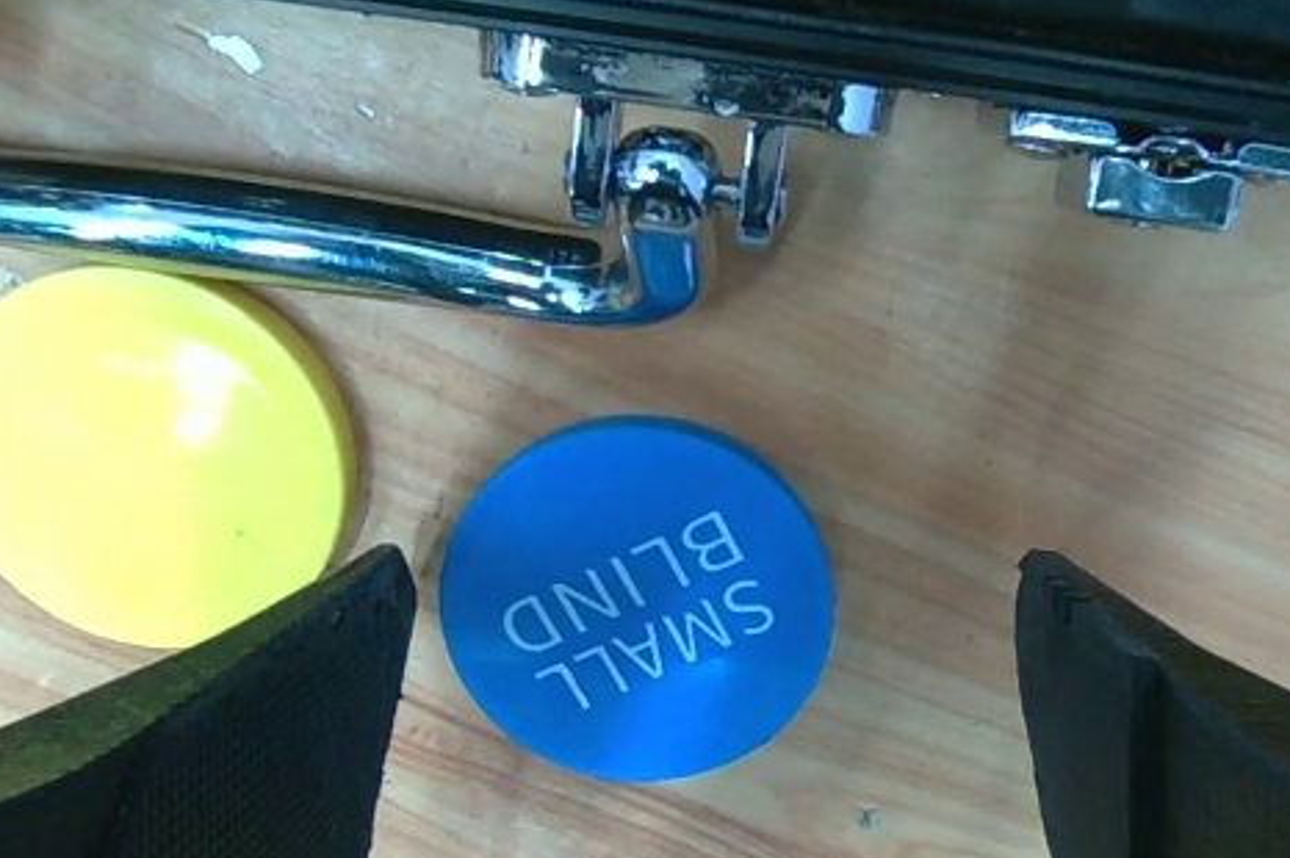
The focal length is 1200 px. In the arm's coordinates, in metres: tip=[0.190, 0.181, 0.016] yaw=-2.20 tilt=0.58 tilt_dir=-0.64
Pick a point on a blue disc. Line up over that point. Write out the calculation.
Blue disc: at (632, 566)
Going straight down, the gripper lands at: (716, 583)
Error right in the image ≈ -0.010 m
Error up in the image ≈ 0.002 m
Image right, in the arm's axes = (cos(yaw), sin(yaw)) = (cos(-2.20), sin(-2.20)) = (-0.589, -0.808)
Image up, in the arm's axes = (-sin(yaw), cos(yaw)) = (0.808, -0.589)
Move = error right * image right + error up * image up = -0.010 * (-0.589, -0.808) + 0.002 * (0.808, -0.589) = (0.008, 0.007) m
Target = tip + move = (0.190, 0.181) + (0.008, 0.007) = (0.198, 0.188) m
Length of the move = sqrt(0.008^2 + 0.007^2) = 0.011 m
Lined up already (within 0.02 m)? 0.011 < 0.02, so yes
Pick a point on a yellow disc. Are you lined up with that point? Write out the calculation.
Yellow disc: at (142, 427)
Going straight down, the gripper lands at: (716, 583)
Error right in the image ≈ -0.069 m
Error up in the image ≈ 0.020 m
Image right, in the arm's axes = (cos(yaw), sin(yaw)) = (cos(-2.20), sin(-2.20)) = (-0.589, -0.808)
Image up, in the arm's axes = (-sin(yaw), cos(yaw)) = (0.808, -0.589)
Move = error right * image right + error up * image up = -0.069 * (-0.589, -0.808) + 0.020 * (0.808, -0.589) = (0.057, 0.044) m
Target = tip + move = (0.190, 0.181) + (0.057, 0.044) = (0.247, 0.225) m
Length of the move = sqrt(0.057^2 + 0.044^2) = 0.072 m
Lined up (within 0.02 m)? 0.072 >= 0.02, so no
